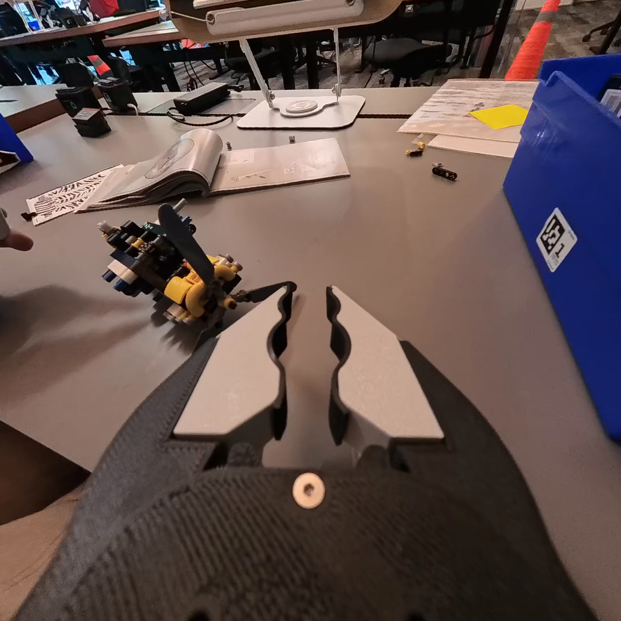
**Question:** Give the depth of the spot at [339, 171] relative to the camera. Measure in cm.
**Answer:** 34.7 cm.

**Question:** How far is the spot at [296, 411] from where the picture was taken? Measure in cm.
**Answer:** 16.7 cm.

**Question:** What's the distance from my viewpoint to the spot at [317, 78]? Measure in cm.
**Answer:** 175.5 cm.

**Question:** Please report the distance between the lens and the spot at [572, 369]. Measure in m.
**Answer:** 0.164 m.

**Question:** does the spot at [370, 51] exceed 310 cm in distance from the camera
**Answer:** No.

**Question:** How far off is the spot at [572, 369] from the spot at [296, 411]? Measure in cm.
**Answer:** 17.7 cm.

